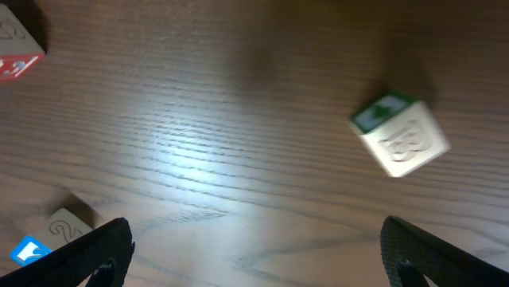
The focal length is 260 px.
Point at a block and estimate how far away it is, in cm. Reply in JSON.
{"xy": [394, 126], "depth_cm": 12.3}
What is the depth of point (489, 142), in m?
0.15
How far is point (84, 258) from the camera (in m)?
0.07
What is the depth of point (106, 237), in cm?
8.3
